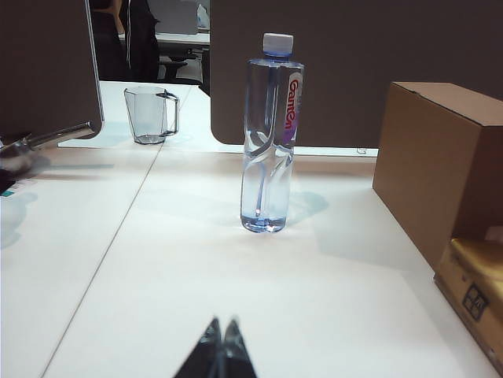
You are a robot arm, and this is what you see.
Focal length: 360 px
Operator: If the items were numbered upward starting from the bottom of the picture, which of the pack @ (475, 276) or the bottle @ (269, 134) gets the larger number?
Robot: the bottle
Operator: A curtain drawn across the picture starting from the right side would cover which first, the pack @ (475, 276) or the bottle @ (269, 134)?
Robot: the pack
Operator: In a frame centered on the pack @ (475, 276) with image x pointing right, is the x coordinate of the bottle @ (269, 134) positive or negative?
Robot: negative
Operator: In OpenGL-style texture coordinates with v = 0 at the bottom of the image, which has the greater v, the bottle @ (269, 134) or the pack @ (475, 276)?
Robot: the bottle
